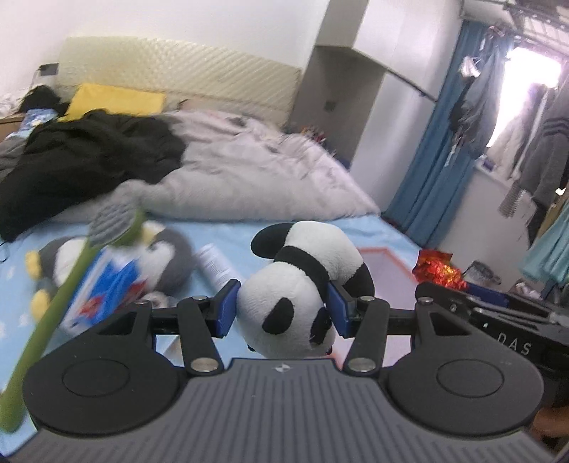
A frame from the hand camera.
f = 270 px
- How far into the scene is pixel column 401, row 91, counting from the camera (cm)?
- 176.9 cm
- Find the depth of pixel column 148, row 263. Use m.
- 0.390 m
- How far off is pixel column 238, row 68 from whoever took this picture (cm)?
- 165.0 cm
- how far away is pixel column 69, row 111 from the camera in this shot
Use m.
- 1.057 m
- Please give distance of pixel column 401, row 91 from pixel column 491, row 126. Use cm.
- 88.4 cm
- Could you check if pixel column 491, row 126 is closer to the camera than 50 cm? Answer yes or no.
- No
